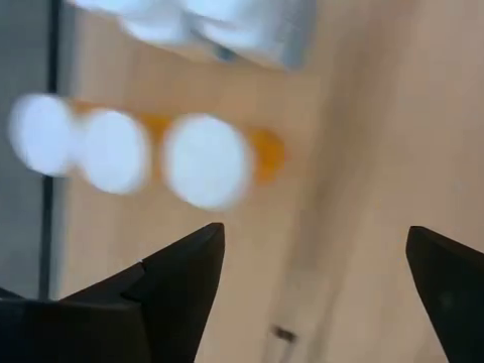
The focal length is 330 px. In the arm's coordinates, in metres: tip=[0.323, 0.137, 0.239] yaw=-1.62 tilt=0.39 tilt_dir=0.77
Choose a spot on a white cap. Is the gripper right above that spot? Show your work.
White cap: pixel (207, 149)
Spot straight below the gripper: (364, 183)
Gap right in the picture: about -0.060 m
Gap up in the picture: about 0.031 m
Picture right, in the arm's axes = (cos(yaw), sin(yaw)) = (cos(-1.62), sin(-1.62)) = (-0.049, -0.999)
Picture up, in the arm's axes = (-sin(yaw), cos(yaw)) = (0.999, -0.049)
Move = gap right * picture right + gap up * picture up = -0.060 * (-0.049, -0.999) + 0.031 * (0.999, -0.049) = (0.034, 0.058) m
Goal = tip + move = (0.323, 0.137) + (0.034, 0.058) = (0.357, 0.195) m
Length of the move = sqrt(0.034^2 + 0.058^2) = 0.067 m
Lined up (within 0.02 m)? 0.067 >= 0.02, so no
